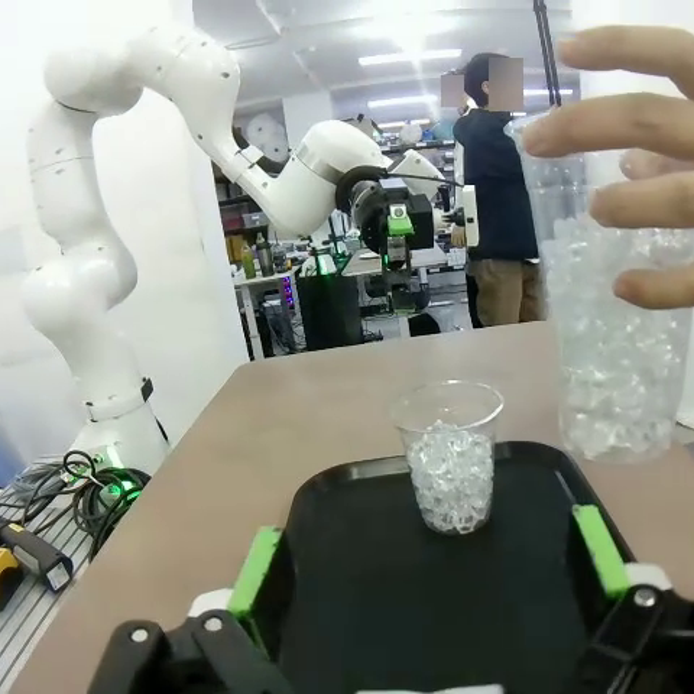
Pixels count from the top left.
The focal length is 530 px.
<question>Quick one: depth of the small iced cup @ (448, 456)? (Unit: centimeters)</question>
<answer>~37.9 cm</answer>
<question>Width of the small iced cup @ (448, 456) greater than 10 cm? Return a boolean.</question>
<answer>false</answer>
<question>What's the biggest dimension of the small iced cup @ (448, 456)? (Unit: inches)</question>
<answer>~4.8 in</answer>
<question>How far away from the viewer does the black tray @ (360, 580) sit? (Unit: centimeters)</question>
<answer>~36.2 cm</answer>
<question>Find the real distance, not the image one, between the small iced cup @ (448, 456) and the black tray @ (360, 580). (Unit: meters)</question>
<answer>~0.112 m</answer>
